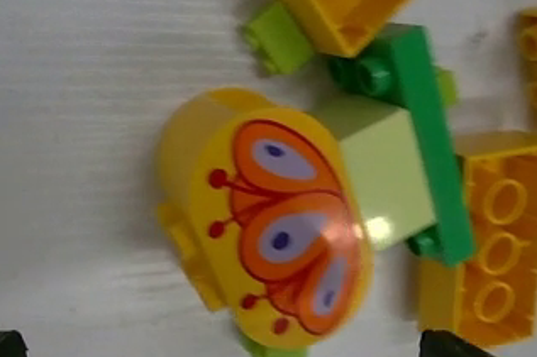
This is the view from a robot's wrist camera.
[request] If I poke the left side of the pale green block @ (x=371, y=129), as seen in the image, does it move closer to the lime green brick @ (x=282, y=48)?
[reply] no
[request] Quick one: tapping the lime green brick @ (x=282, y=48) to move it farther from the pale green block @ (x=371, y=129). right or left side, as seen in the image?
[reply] right
